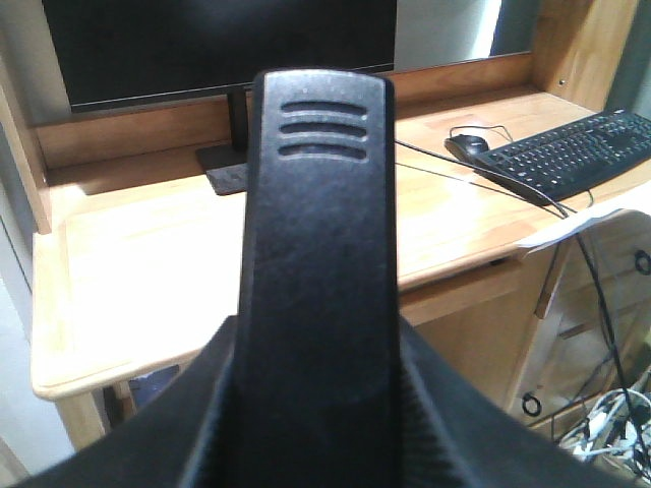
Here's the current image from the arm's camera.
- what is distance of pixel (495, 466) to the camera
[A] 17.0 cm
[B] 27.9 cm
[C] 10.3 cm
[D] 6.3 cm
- D
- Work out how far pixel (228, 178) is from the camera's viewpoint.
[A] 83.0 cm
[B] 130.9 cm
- A
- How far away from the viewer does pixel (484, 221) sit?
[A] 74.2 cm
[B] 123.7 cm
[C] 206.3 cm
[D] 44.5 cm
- A
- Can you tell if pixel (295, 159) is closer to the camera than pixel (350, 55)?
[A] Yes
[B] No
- A
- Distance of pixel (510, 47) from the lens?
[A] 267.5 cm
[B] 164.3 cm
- B
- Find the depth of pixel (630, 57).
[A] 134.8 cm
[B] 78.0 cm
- A
